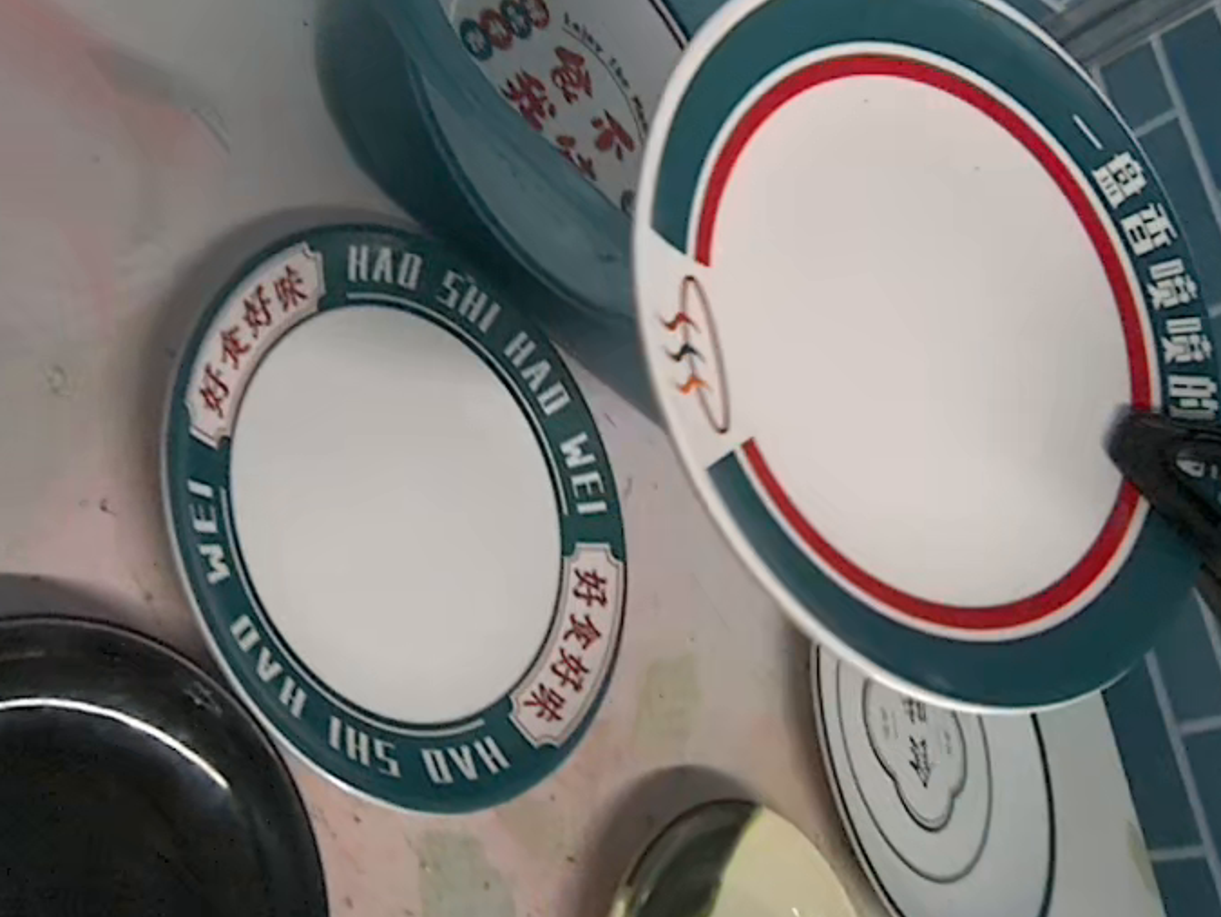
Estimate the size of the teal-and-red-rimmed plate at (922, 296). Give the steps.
Physical size ≈ 17.4 cm
Edge pixels: (734, 1), (1122, 668)
Apparent size = √((1122 - 734)² + (668 - 1)²) = 772 px
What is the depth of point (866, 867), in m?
0.488
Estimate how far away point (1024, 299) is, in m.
0.323
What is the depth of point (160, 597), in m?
0.343
